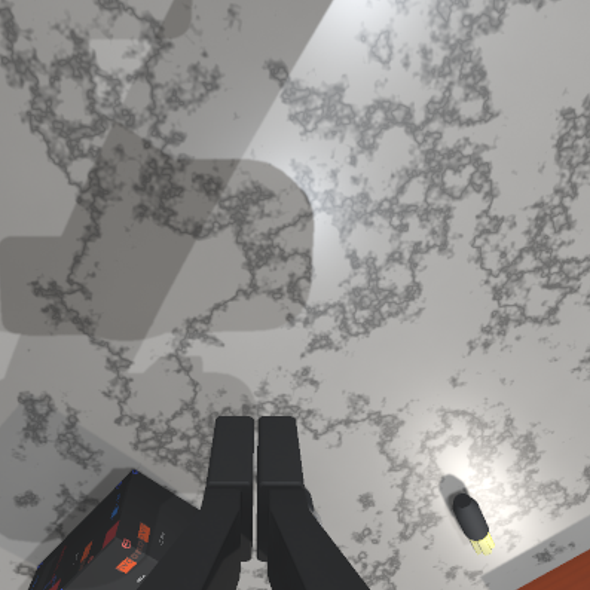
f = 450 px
Q1. What's the approach-axis offset to the box seen at [95, 575] from the fingertips? Round it.
A1. 5 centimeters

Q2. Is the gap between the fingertips and the plug seen at [473, 523] smaller than 30 centimeters?
A2. yes

Q3. lateral delta fingertips to the box seen at [95, 575]
Round it.
A3. left 7 centimeters

Q4. what sideways move puts the gripper in line with point [147, 297]? Round it.
A4. left 5 centimeters

Q5. Aligning with point [152, 292]. Lateral correction? Vertical correction? Round it.
A5. left 5 centimeters, up 1 centimeter

